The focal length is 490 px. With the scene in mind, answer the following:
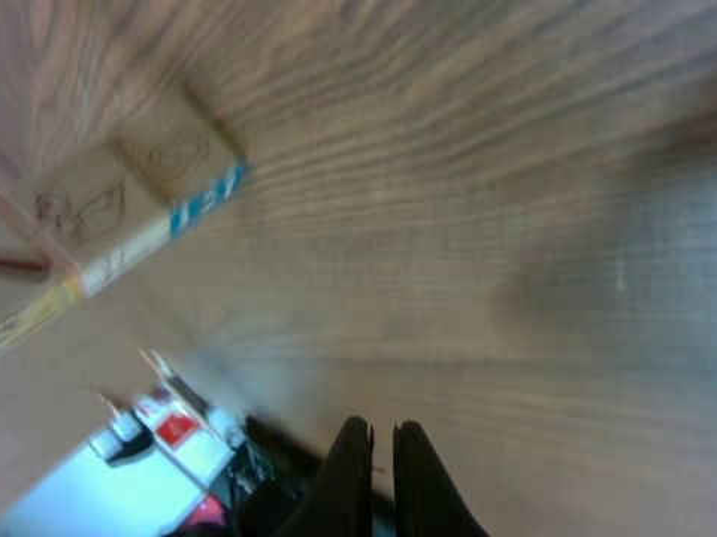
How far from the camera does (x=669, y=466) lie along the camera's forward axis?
0.371ft

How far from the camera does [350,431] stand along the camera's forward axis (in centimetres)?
8.4

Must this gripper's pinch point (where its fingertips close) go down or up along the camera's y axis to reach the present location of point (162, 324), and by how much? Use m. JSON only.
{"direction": "down", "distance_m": 0.033}

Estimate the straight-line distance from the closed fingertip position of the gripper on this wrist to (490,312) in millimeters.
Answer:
45

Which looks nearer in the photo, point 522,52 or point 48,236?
point 522,52

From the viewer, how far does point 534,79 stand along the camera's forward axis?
0.243 feet

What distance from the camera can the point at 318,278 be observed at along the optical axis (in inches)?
7.26

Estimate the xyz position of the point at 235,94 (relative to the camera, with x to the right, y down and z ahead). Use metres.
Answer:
(-0.034, -0.049, 0.140)

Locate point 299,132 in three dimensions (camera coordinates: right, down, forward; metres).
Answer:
(-0.015, -0.036, 0.129)

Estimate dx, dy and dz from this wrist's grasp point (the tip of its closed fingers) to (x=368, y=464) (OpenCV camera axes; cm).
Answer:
(-0.6, -0.4, -2.0)

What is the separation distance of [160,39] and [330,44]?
74 mm

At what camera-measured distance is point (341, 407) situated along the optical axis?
291mm

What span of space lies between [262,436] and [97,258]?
473 millimetres

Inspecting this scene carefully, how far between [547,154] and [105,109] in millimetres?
211

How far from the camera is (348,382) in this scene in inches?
9.78

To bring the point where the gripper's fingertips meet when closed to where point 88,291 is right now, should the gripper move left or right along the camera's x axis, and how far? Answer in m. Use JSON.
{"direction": "left", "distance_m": 0.085}

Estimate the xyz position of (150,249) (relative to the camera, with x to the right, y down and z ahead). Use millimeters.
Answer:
(-65, -6, 156)

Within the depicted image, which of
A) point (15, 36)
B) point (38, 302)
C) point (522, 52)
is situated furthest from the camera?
point (15, 36)

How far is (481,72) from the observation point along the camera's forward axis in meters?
0.080

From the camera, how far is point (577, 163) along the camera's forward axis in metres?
0.078

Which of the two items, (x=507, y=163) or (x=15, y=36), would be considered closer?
(x=507, y=163)

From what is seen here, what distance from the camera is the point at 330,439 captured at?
381 millimetres

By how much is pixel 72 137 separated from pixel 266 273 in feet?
0.567

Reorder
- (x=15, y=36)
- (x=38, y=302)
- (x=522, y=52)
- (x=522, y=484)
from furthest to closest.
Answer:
(x=15, y=36), (x=522, y=484), (x=38, y=302), (x=522, y=52)

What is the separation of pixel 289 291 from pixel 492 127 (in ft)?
0.481

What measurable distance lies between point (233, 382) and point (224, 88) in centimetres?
43.0
